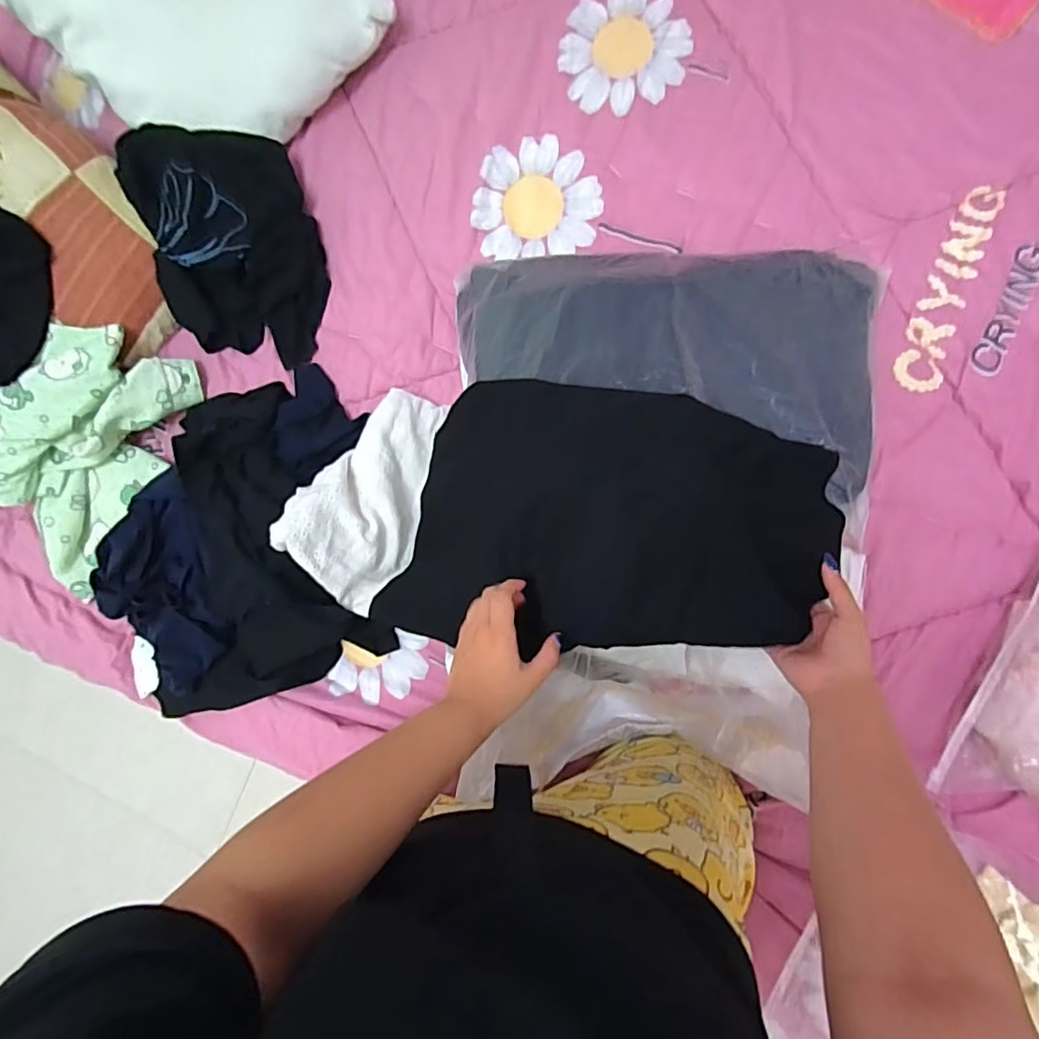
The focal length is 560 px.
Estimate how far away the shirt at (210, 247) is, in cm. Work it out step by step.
Edge pixels: (193, 131), (286, 370)
True size ≈ 33.8 cm
Size in the image = sqrt((286 - 193)^2 + (370 - 131)^2) = 256 px
Distance from the camera = focal length * true size / size in the image = 560 * 33.8 / 256 = 73.9 cm
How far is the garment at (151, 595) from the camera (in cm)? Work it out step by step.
Edge pixels: (134, 496), (189, 690)
True size ≈ 24.9 cm
Size in the image = sqrt((189 - 134)^2 + (690 - 496)^2) = 202 px
Distance from the camera = focal length * true size / size in the image = 560 * 24.9 / 202 = 69.0 cm
